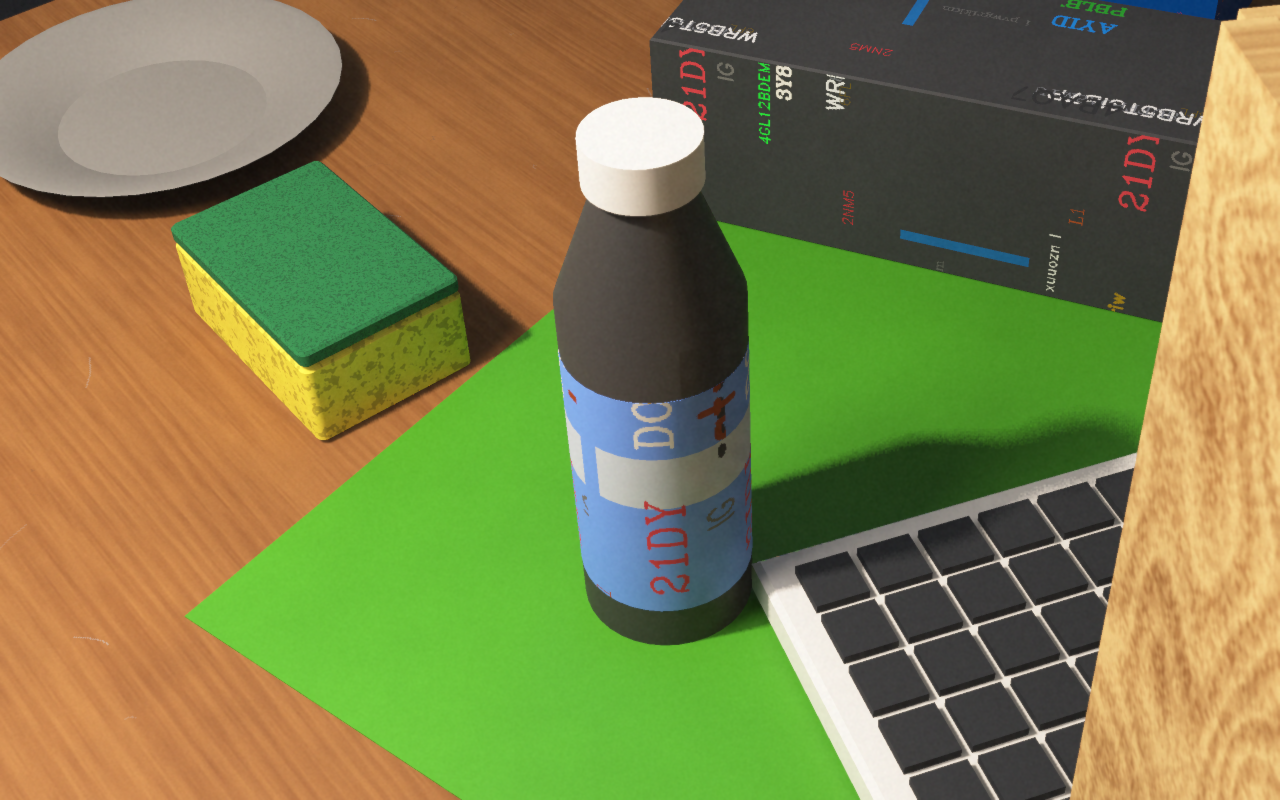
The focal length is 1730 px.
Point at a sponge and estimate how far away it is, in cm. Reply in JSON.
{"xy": [323, 297], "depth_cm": 55.5}
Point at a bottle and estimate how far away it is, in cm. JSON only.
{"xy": [655, 380], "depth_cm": 42.2}
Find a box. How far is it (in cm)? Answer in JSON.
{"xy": [953, 133], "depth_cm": 56.7}
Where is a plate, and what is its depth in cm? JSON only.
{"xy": [160, 94], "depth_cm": 71.6}
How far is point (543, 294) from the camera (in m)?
0.611
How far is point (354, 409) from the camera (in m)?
0.560
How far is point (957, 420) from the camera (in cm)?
55.2
